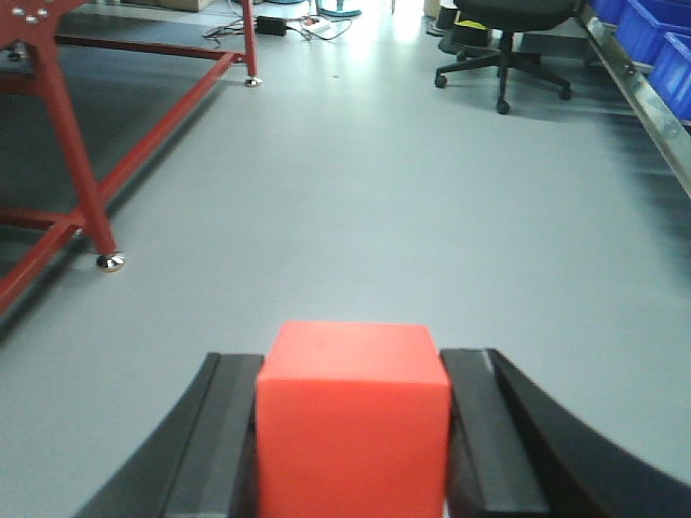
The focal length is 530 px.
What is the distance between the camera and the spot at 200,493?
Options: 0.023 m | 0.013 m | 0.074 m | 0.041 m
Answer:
0.074 m
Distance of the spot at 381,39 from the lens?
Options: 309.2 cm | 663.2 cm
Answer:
309.2 cm
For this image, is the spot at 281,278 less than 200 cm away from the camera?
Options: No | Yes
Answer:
Yes
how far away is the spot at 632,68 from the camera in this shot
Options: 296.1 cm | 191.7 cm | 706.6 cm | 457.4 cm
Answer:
191.7 cm
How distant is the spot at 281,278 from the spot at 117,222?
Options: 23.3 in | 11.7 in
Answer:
23.3 in
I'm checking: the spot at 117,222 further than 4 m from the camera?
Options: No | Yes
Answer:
No
